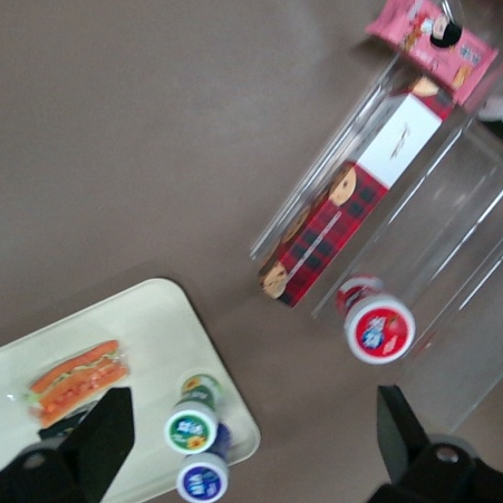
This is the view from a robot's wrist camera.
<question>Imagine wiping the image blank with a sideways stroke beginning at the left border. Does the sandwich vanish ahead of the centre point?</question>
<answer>yes</answer>
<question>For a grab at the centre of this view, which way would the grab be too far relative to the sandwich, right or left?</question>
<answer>right</answer>
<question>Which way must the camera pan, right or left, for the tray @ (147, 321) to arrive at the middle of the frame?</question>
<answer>left</answer>
